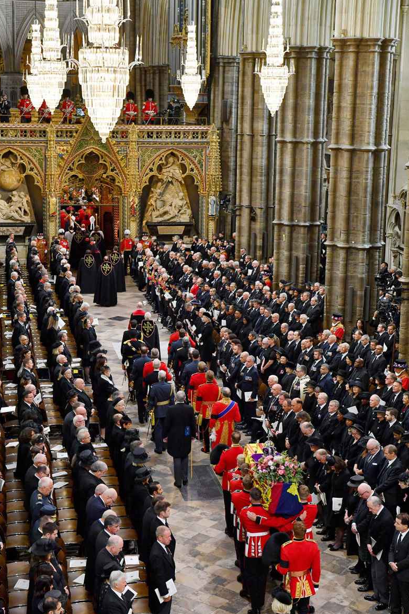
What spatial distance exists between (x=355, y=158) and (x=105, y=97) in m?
6.66

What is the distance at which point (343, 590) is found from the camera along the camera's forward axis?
10201 mm

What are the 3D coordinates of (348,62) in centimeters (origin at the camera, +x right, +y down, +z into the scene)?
(308, -524, 1921)

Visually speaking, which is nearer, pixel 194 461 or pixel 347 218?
pixel 194 461

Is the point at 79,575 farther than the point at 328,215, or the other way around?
the point at 328,215

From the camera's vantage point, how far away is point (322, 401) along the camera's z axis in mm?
12669

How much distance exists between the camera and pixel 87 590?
371 inches

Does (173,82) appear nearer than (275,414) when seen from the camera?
No

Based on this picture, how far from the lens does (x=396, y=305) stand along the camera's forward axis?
57.5 feet

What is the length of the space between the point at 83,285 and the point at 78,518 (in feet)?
54.2

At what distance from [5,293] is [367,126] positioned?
436 inches

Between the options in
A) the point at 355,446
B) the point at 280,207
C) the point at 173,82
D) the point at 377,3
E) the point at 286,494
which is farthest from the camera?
the point at 173,82

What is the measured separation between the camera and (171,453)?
12.9 m

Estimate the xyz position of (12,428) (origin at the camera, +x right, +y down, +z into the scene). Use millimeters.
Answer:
(-3074, 1949, 14296)

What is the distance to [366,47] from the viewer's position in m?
19.0

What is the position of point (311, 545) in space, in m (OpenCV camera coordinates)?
(1.01, 2.26, 8.52)

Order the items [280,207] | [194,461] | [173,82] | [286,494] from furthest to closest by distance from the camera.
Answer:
[173,82] → [280,207] → [194,461] → [286,494]

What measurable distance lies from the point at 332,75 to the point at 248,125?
6074mm

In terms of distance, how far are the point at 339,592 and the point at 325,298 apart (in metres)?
10.7

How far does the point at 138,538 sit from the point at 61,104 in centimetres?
2298

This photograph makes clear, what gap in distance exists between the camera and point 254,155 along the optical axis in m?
28.5

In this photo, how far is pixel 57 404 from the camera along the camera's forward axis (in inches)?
605

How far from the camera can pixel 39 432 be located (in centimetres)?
1177
